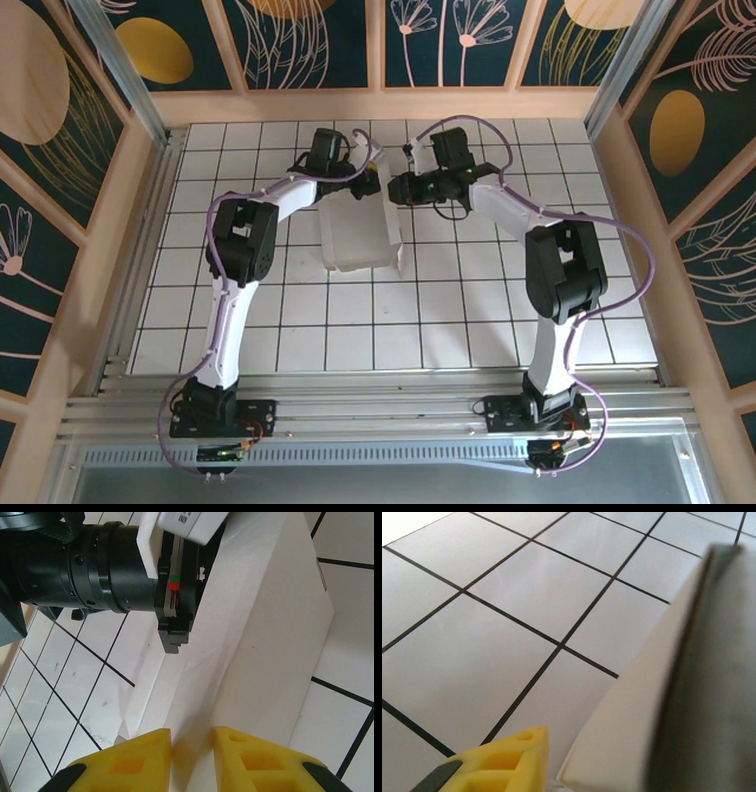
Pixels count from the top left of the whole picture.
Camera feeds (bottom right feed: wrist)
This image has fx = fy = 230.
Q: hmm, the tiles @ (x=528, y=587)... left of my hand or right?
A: left
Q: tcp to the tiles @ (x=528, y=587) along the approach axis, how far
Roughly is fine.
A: about 6 inches
